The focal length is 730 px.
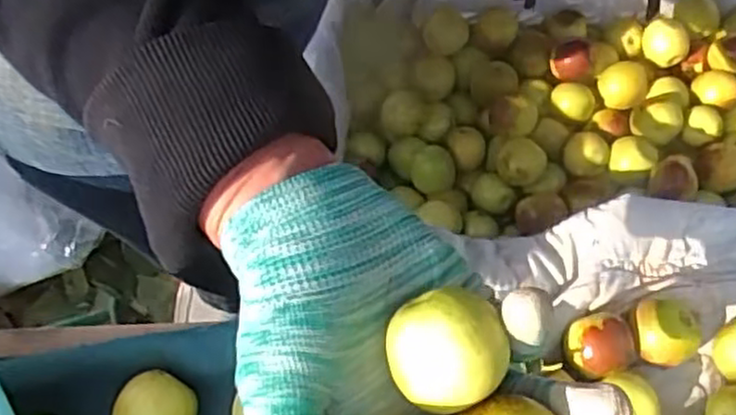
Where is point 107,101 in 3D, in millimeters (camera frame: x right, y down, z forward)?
(-88, -36, 254)

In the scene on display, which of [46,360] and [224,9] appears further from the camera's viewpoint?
[46,360]

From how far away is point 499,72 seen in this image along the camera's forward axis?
2.017 ft

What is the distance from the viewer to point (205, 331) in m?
0.379

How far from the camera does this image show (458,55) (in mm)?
635

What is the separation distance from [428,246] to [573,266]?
17.2 centimetres

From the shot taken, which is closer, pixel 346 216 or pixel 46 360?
pixel 346 216

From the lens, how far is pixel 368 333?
234 millimetres

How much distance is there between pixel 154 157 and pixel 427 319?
10.6cm

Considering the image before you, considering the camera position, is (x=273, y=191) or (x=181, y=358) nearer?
(x=273, y=191)

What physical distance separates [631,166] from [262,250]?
1.361 ft

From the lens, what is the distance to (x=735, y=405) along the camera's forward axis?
1.130 ft

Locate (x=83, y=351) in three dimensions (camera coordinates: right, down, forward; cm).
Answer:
(-14.4, 7.3, 38.3)

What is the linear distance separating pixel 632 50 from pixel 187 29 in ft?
1.561

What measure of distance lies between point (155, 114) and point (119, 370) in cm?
17.9

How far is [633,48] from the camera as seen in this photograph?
61.9 cm

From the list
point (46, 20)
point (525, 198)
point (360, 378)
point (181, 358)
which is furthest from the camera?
point (525, 198)

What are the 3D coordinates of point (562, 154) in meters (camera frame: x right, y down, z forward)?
(0.162, -0.044, 0.591)

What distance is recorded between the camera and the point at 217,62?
0.250 m

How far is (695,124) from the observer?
0.574 meters

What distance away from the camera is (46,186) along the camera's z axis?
413 millimetres

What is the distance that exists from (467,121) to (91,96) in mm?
423

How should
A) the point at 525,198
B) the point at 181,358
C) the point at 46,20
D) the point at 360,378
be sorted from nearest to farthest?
1. the point at 360,378
2. the point at 46,20
3. the point at 181,358
4. the point at 525,198
